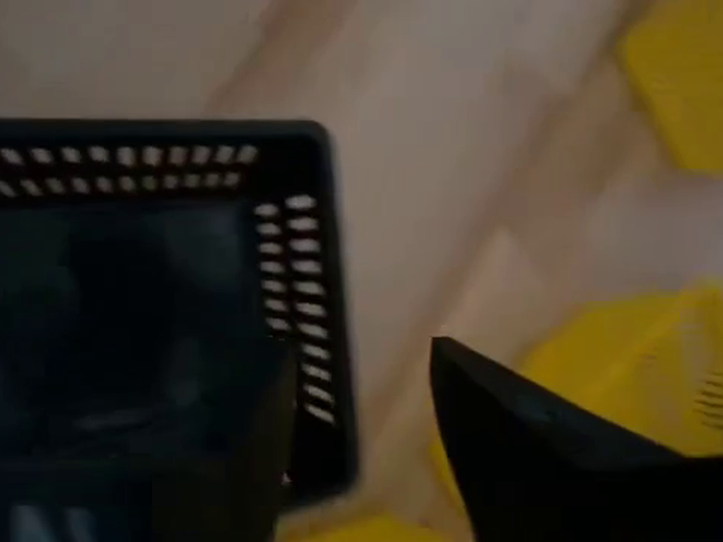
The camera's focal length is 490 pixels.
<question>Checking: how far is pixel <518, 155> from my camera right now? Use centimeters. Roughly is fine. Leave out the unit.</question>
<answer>27</answer>
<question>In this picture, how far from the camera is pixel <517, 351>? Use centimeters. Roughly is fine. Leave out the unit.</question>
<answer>28</answer>
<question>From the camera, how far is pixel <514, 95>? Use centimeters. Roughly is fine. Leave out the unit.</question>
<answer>27</answer>
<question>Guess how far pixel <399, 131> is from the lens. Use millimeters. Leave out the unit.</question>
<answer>236</answer>
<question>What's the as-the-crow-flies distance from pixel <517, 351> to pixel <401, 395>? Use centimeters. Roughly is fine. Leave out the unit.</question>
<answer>8</answer>
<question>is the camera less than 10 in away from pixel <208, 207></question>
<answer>yes</answer>
